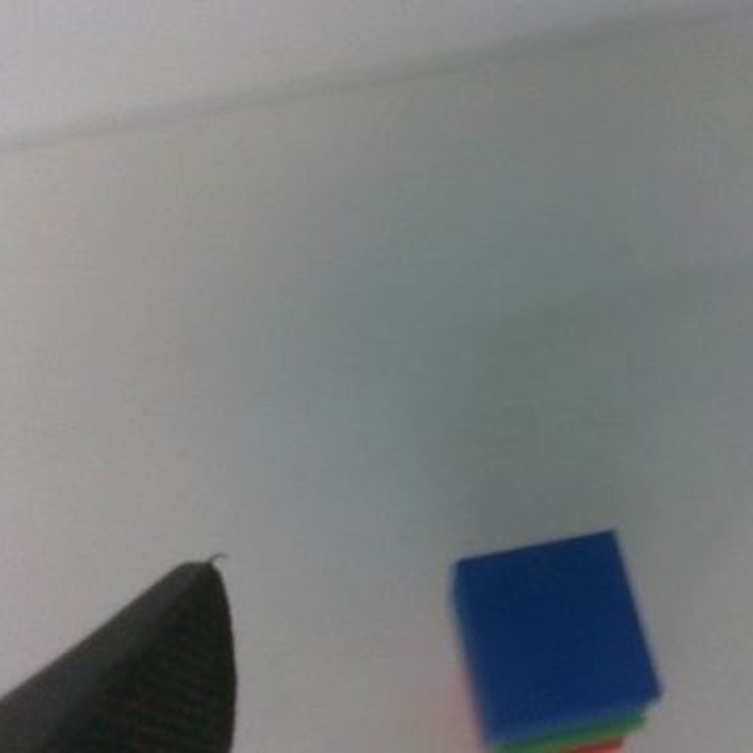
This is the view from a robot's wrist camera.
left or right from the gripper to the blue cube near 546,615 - Right.
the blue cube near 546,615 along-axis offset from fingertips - 4.8 in.
